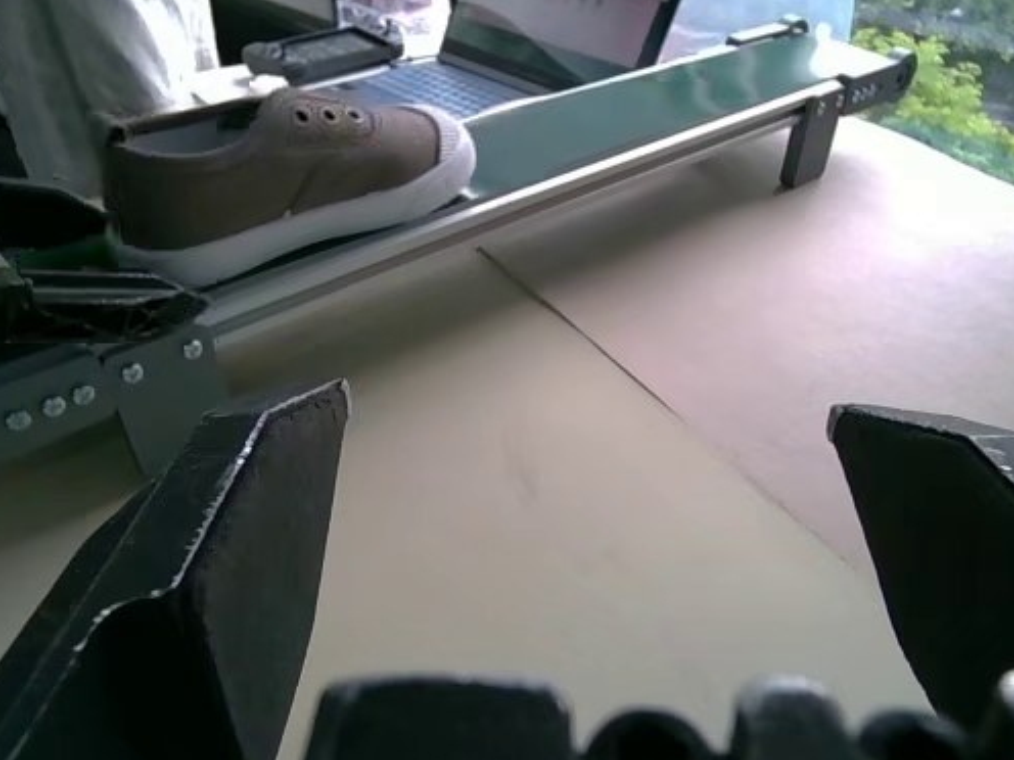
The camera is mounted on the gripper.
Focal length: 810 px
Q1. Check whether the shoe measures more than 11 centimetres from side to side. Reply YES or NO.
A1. NO

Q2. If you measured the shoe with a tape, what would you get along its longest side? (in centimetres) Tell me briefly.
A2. The length of the shoe is about 17.1 centimetres.

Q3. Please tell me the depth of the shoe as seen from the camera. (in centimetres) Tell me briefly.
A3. The camera sees the shoe at a depth of 32.0 centimetres.

